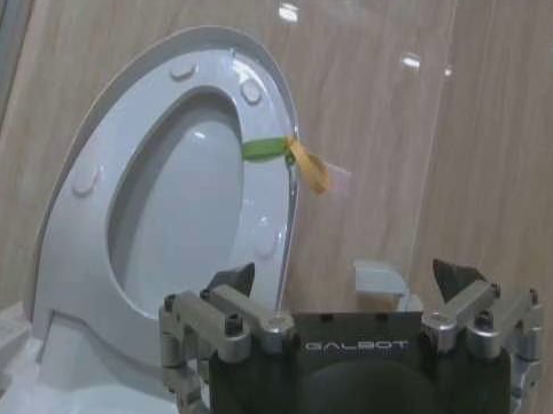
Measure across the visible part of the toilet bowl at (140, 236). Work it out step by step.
Real span ≈ 37.2 cm
Opposite edges: (48, 211), (284, 276)
Apparent span = √((284 - 48)² + (276 - 211)²) = 245 px
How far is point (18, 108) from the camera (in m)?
0.937
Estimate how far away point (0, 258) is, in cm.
90.4
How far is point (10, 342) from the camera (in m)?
0.595
